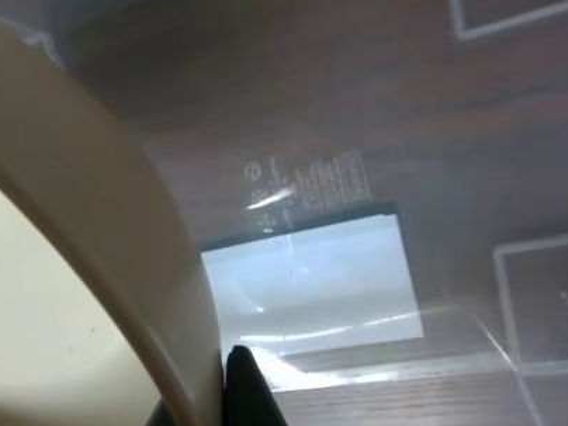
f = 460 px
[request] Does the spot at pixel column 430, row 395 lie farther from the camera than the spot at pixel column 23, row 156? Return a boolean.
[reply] true
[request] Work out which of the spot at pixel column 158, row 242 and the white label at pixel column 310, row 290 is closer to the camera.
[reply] spot at pixel column 158, row 242
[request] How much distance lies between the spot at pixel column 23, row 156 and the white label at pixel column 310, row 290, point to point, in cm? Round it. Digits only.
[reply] 21
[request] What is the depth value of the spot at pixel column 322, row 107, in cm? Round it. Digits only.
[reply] 23
